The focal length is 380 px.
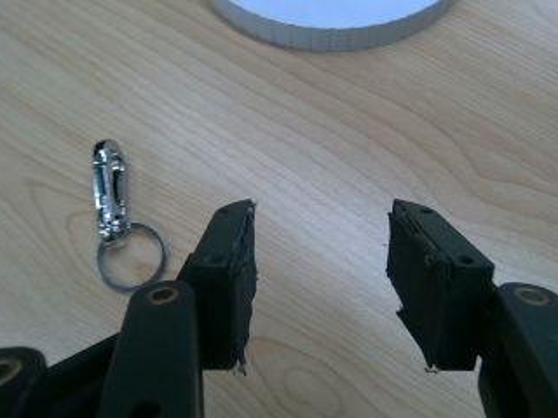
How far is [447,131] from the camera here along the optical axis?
7.08 inches

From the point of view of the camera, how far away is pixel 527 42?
0.640 ft

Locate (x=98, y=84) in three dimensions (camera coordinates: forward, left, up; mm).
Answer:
(202, 95, 66)

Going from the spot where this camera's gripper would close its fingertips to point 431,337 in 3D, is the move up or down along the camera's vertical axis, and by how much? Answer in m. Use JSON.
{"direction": "down", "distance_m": 0.020}

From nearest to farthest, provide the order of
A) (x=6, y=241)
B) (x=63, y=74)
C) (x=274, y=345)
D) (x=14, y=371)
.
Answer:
1. (x=14, y=371)
2. (x=274, y=345)
3. (x=6, y=241)
4. (x=63, y=74)

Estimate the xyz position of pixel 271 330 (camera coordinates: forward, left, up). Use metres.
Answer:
(0.154, 0.003, -0.049)

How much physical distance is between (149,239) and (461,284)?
0.446ft

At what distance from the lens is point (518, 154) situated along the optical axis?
0.174m

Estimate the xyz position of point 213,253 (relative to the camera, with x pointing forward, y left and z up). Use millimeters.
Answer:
(77, 13, -9)

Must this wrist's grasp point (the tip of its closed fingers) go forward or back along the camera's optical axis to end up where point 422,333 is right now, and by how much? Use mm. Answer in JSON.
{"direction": "back", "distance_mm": 32}

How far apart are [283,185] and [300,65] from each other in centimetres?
6.9

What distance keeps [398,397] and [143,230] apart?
0.126 metres

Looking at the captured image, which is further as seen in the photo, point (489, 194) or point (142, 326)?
point (489, 194)

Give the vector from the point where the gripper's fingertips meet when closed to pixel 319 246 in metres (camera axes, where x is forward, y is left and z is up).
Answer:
(0.053, -0.006, -0.010)

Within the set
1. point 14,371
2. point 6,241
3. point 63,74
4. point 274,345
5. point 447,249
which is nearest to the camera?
point 14,371

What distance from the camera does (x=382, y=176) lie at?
17.4 cm

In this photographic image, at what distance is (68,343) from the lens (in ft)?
0.514

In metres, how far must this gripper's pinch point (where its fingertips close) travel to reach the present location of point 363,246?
0.058

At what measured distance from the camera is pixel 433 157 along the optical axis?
0.176 metres

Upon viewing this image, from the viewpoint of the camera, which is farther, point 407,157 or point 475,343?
point 407,157

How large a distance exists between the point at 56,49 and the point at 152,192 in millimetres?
108

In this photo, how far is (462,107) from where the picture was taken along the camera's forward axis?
18.4 cm

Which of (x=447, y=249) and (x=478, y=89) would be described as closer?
(x=447, y=249)

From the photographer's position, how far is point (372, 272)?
0.159 m

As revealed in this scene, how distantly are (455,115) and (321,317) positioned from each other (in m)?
0.117

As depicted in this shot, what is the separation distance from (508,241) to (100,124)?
0.200m

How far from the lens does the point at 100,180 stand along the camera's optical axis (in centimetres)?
16.0
